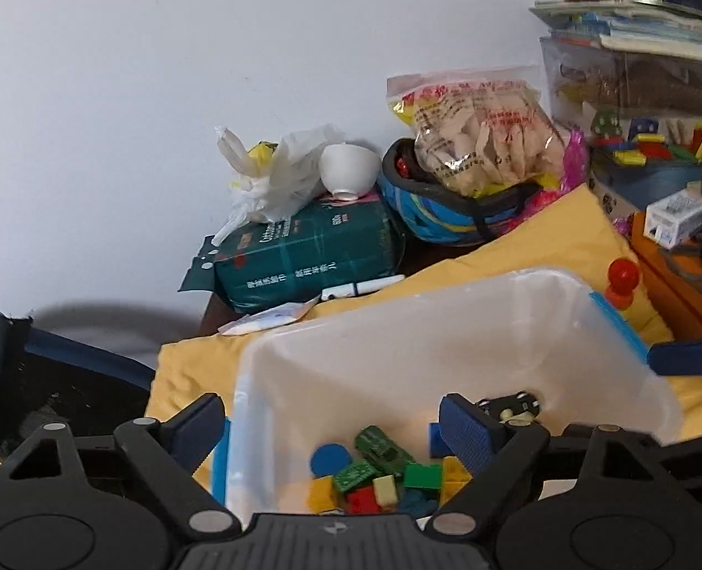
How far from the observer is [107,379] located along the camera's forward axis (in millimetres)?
743

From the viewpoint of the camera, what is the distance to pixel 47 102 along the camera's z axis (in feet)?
1.75

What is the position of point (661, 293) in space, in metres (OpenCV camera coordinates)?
(0.374, 0.003, 0.391)

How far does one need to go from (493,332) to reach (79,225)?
76.4 centimetres

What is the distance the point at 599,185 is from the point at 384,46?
0.42 meters

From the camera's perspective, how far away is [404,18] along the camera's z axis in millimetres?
539

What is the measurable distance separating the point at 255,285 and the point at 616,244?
478mm

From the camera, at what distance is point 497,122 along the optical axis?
0.50 m

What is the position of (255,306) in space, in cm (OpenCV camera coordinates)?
(-13.8, 3.1, 58.5)

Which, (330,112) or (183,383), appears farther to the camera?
(330,112)

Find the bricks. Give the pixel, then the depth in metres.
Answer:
[376,484], 0.286 metres

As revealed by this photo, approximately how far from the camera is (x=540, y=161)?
503 mm

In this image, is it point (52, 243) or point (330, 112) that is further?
point (52, 243)

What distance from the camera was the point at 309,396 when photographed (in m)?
0.33

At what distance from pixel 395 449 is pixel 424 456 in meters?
0.03

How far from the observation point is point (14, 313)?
77.6cm

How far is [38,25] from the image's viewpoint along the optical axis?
1.471ft

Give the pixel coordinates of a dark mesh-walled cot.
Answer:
[1, 395]

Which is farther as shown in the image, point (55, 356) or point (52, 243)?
point (52, 243)
